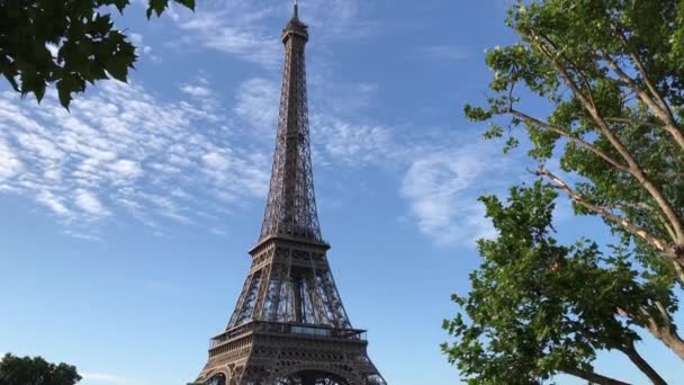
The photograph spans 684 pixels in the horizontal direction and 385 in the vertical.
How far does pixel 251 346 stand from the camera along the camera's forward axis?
6731cm

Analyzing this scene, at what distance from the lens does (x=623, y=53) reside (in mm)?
15211

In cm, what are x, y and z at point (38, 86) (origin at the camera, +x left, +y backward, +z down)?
(216, -450, -76)

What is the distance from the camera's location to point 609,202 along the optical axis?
56.5ft

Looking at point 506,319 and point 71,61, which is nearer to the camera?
point 71,61

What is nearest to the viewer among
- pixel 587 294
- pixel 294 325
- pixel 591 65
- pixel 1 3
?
pixel 1 3

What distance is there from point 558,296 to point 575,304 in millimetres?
347

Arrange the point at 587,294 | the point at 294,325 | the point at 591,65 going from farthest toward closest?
the point at 294,325
the point at 591,65
the point at 587,294

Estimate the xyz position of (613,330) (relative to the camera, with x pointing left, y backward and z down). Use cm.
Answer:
(-524, -1219, 266)

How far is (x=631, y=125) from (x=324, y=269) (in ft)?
210

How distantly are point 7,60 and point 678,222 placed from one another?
38.9ft

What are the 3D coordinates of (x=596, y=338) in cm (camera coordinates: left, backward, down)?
(-491, -1218, 281)

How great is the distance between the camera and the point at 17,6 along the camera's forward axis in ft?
14.4

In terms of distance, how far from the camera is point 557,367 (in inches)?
466

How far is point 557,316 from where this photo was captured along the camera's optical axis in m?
12.2

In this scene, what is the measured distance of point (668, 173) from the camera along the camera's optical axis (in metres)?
15.1

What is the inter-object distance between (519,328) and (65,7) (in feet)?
34.8

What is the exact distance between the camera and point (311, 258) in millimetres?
78750

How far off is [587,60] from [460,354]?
765cm

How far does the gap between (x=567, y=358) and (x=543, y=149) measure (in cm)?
721

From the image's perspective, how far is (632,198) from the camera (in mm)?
16844

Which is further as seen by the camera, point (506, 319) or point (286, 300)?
point (286, 300)

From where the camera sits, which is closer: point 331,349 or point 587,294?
point 587,294
